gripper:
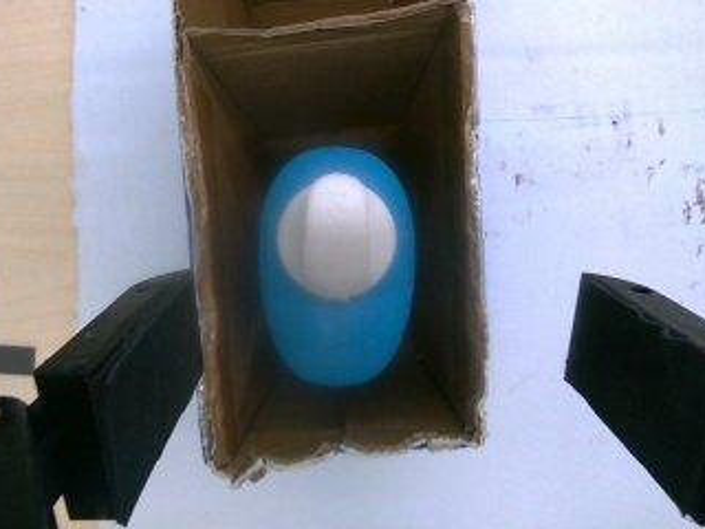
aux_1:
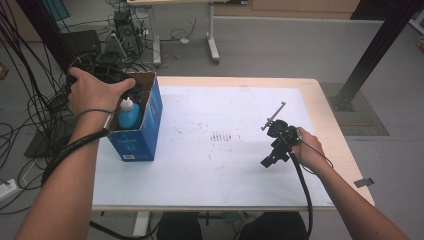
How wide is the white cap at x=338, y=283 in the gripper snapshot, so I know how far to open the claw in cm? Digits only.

3.3

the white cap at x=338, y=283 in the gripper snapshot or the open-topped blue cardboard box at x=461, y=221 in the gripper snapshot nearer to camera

white cap

